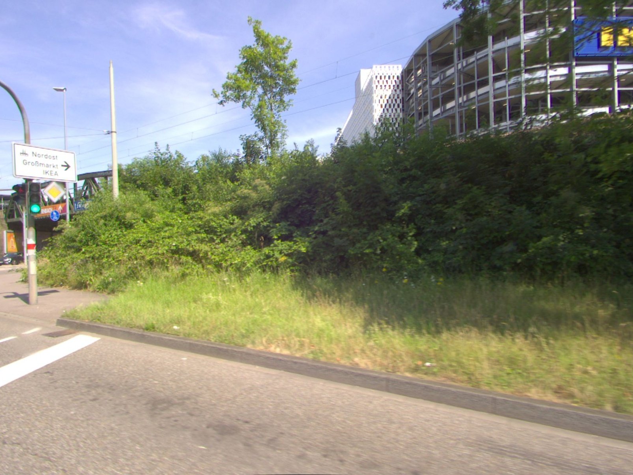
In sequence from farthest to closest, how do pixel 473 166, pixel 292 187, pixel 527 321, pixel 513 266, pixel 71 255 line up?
pixel 71 255 → pixel 292 187 → pixel 473 166 → pixel 513 266 → pixel 527 321

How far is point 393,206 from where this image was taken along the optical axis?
10555 millimetres

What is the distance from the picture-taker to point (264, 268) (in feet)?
35.1

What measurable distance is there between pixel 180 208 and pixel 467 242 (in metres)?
14.4

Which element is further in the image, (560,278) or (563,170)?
(563,170)

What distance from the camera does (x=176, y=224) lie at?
48.7 ft

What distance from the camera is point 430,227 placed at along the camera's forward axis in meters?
10.5

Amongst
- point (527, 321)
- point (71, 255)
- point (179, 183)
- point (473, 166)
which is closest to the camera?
point (527, 321)

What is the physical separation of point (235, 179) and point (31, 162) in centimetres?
1018

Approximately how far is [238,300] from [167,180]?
47.4ft

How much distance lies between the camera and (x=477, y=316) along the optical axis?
21.3 feet

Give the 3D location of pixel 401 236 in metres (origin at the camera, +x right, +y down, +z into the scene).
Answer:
(2.34, -0.01, 10.89)

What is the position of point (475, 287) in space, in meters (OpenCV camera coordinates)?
(3.34, 1.03, 8.33)

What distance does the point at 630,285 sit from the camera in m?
8.05

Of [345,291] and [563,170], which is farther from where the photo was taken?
[563,170]

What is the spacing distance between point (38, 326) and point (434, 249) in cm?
875

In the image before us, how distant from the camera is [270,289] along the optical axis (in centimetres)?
917

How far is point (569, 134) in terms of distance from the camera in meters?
6.38

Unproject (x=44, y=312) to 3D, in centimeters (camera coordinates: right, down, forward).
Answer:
(-641, 169, 879)

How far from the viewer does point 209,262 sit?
1136 cm

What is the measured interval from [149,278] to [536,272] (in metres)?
9.57

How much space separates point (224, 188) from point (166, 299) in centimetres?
834

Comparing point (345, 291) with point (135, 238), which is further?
point (135, 238)
